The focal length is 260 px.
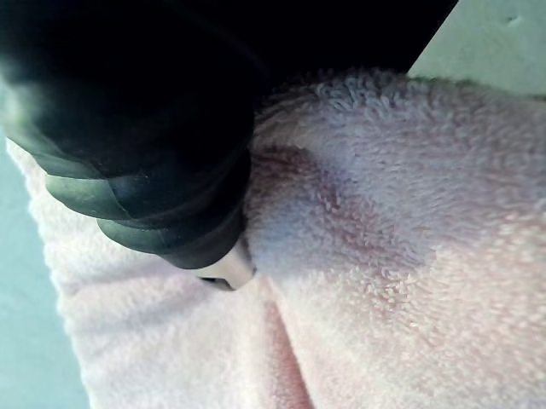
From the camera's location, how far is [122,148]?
5.4cm

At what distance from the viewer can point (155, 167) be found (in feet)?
0.205

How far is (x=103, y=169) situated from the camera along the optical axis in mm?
61

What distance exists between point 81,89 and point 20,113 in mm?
15

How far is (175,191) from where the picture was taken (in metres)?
0.064

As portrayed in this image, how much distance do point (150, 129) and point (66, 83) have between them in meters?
0.016

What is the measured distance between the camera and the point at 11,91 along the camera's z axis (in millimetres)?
40

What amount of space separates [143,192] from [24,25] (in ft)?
0.118

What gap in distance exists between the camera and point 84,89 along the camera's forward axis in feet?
0.129

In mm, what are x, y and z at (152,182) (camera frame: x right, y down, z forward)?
(-28, -8, 64)

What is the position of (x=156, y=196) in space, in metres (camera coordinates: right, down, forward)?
(-0.027, -0.005, 0.064)

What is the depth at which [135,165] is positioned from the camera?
6.1 centimetres

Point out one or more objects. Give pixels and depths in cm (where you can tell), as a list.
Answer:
- dark cover (137, 128): 4.9 cm
- towel (384, 256)

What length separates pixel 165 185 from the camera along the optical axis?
0.064 meters
